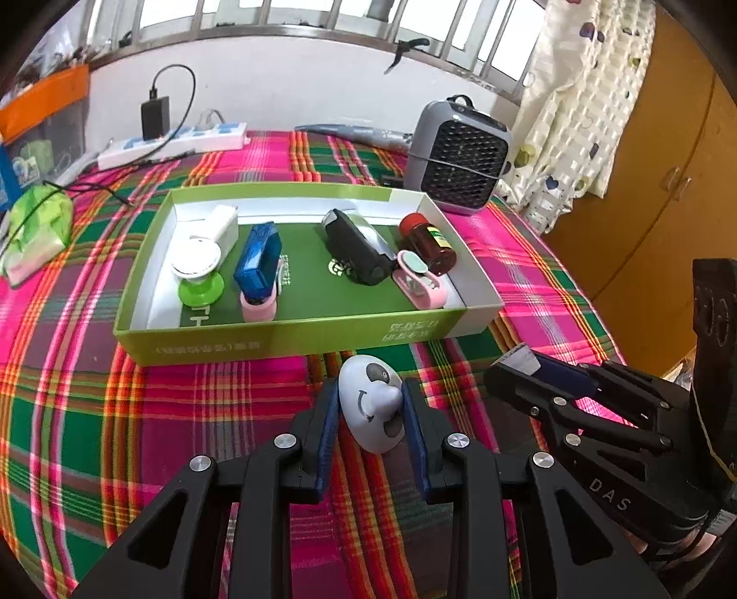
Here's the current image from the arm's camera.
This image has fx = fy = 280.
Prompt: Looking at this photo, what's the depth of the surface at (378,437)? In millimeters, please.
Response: 109mm

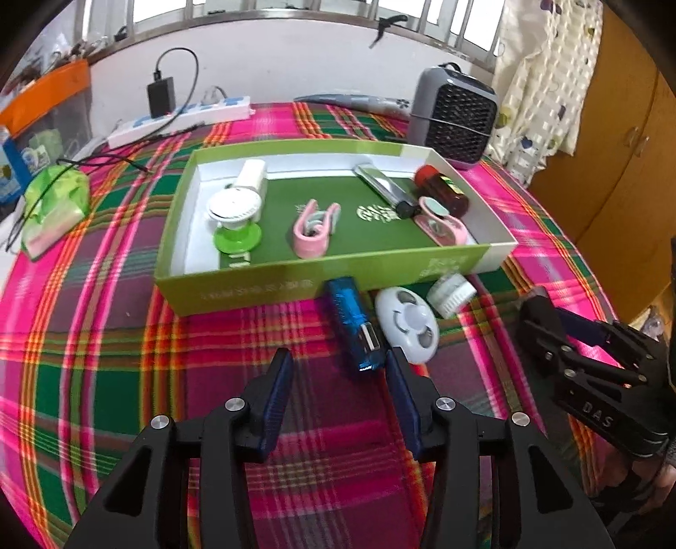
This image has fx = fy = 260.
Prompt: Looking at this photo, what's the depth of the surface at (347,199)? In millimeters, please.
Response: 212mm

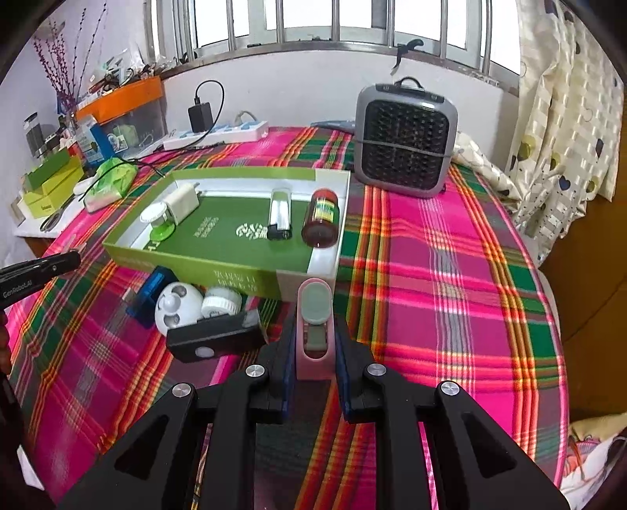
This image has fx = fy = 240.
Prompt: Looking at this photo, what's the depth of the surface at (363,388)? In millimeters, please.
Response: 73mm

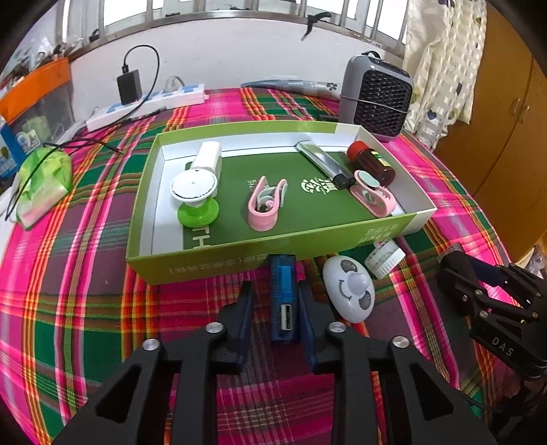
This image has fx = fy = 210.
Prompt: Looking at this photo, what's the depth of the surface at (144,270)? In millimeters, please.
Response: 103mm

